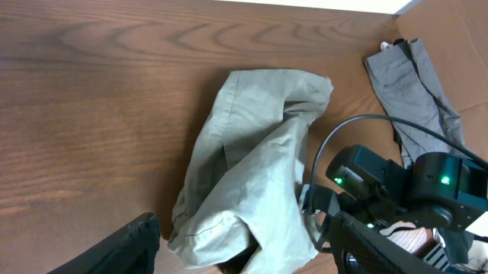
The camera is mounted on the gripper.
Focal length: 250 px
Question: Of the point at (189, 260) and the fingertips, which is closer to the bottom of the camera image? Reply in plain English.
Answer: The point at (189, 260) is nearer the bottom of the camera image than the fingertips.

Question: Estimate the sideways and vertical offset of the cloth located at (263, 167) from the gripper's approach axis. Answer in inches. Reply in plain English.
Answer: The in-plane displacement from the gripper axis to the cloth located at (263, 167) amounts to 1.0 in to the right and 4.8 in down.

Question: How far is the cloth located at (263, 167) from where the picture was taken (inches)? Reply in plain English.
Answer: The cloth located at (263, 167) lies at roughly 13.8 in from the camera.

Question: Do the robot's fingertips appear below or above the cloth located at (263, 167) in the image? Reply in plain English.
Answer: The robot's fingertips appear below the cloth located at (263, 167) in the image.

